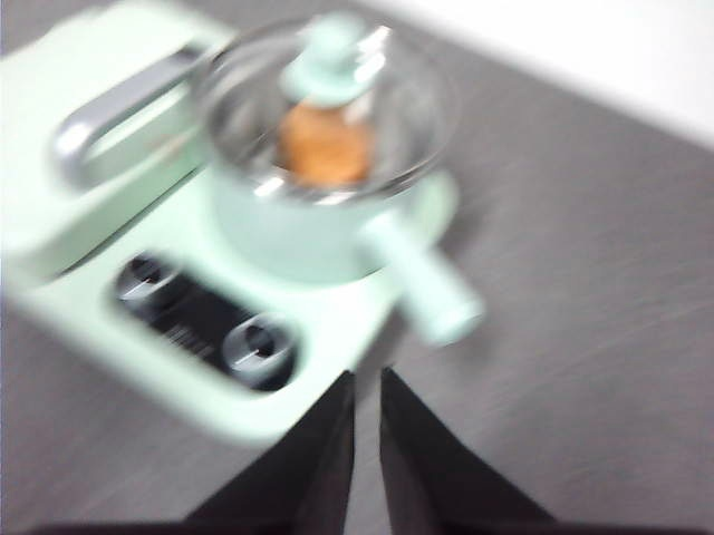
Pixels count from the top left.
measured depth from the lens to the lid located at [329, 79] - 29 centimetres.
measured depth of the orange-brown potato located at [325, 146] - 31 centimetres.
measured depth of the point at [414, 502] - 8 centimetres.
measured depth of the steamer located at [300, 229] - 29 centimetres.
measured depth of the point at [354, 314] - 33 centimetres.
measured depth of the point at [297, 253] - 31 centimetres.
